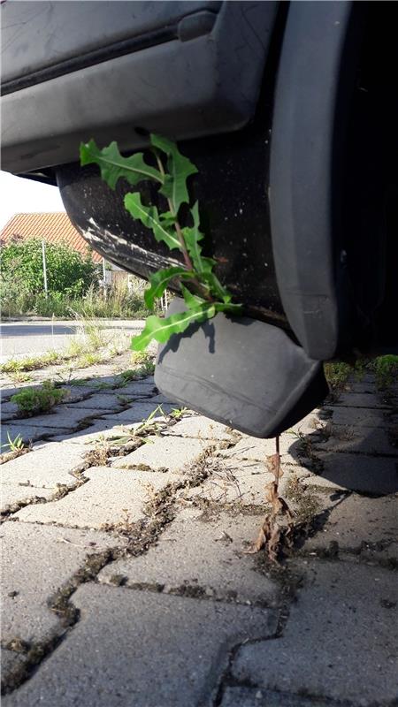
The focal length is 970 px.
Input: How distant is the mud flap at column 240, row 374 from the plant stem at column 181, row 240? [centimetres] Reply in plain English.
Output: Taking depth into account, the plant stem at column 181, row 240 and the mud flap at column 240, row 374 are 15.3 centimetres apart.
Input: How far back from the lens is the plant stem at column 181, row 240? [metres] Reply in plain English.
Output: The z-distance from the camera to the plant stem at column 181, row 240 is 0.977 metres.
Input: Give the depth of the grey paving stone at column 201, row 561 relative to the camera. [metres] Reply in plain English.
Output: Along the camera's viewing axis, the grey paving stone at column 201, row 561 is 1.100 metres out.
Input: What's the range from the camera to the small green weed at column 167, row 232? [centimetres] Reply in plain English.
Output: From the lens, the small green weed at column 167, row 232 is about 97.9 centimetres away.
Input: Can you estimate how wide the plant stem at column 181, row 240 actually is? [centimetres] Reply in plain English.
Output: The true width of the plant stem at column 181, row 240 is 0.4 centimetres.
